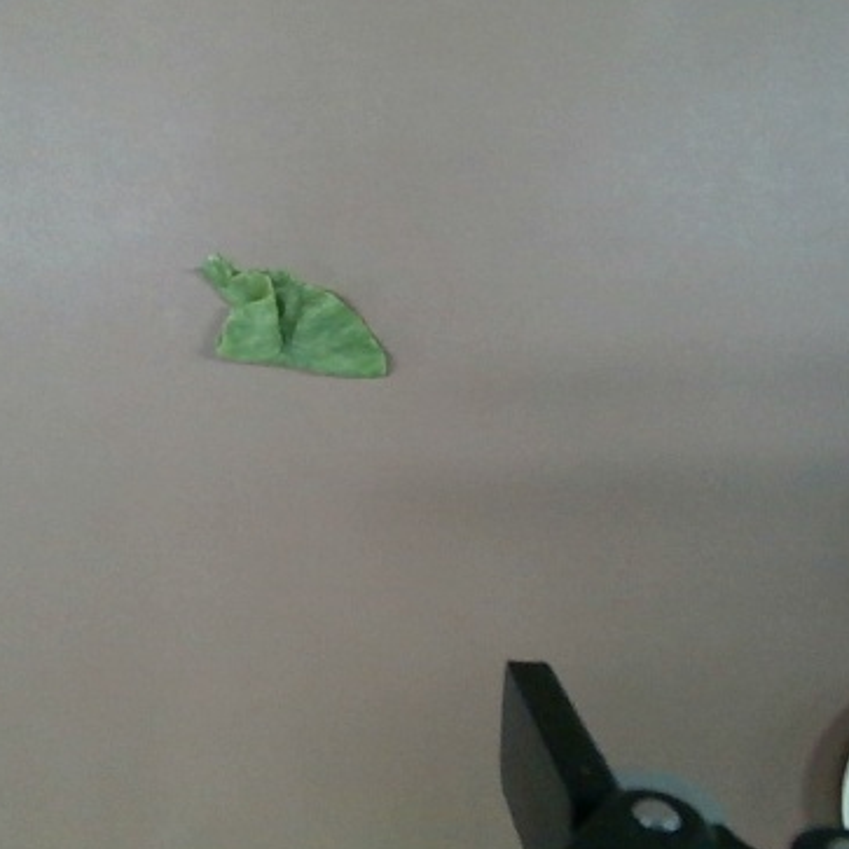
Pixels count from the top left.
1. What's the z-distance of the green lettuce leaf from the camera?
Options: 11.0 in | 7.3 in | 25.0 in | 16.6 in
25.0 in
